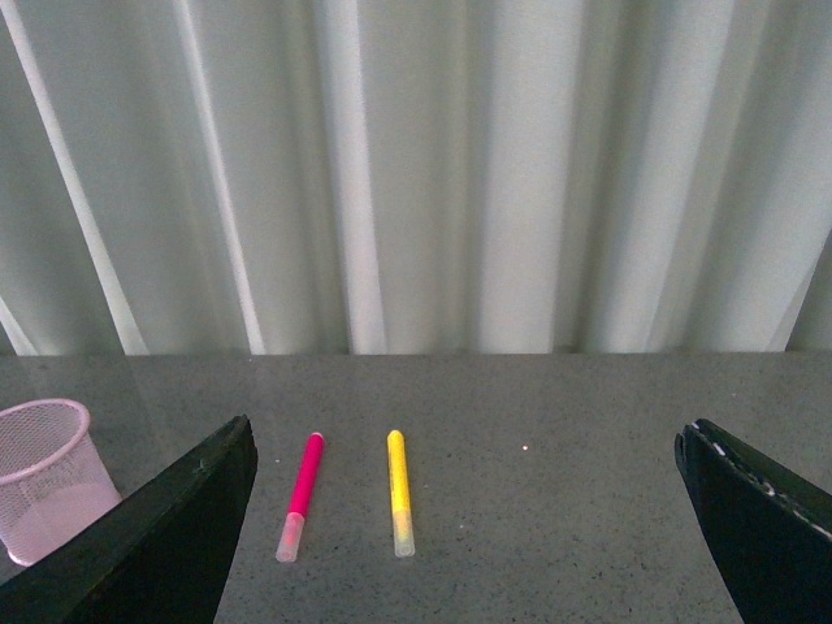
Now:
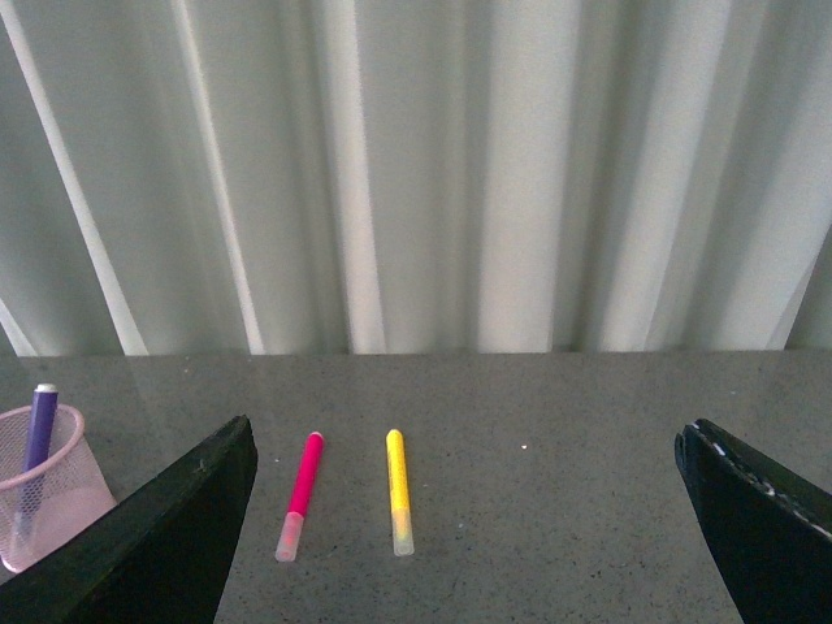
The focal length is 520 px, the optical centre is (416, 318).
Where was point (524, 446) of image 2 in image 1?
[525, 447]
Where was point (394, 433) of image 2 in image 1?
[395, 434]
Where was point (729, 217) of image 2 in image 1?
[731, 219]
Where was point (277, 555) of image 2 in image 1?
[278, 556]
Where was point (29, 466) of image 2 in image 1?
[32, 460]
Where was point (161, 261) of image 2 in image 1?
[162, 261]
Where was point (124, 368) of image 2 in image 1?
[124, 367]
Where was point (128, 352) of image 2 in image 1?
[128, 352]
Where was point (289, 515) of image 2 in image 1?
[290, 515]
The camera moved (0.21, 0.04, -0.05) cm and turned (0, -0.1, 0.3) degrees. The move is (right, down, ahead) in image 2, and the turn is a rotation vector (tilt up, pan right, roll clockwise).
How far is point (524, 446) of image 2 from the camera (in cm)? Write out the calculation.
In image 1: (525, 447)
Lens distortion: small
Without the rotation = (525, 447) rotated by (0, 0.1, -0.3) degrees = (527, 446)
Shift in x = 527 - 524 = 3 px, too small to triangulate
Estimated depth ≈ 50.4 cm
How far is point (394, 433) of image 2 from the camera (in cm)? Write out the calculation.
In image 1: (395, 434)
Lens distortion: small
Without the rotation = (395, 434) rotated by (0, 0.1, -0.3) degrees = (397, 434)
Shift in x = 397 - 394 = 3 px, too small to triangulate
Estimated depth ≈ 51.0 cm
